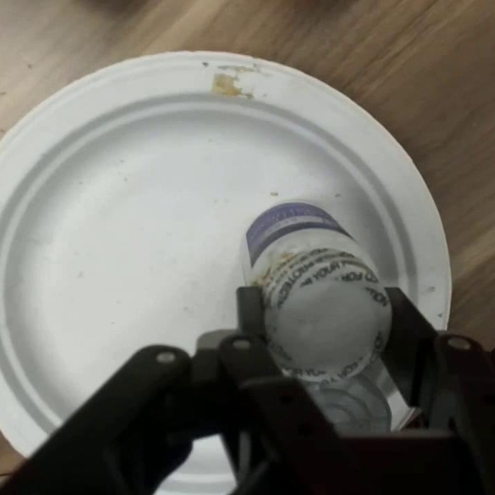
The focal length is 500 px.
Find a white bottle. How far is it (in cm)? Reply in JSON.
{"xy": [307, 263], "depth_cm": 15.4}
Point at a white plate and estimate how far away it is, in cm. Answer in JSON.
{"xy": [124, 184], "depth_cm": 21.9}
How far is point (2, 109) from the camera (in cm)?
21.3
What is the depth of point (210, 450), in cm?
25.3
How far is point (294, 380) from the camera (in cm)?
10.3
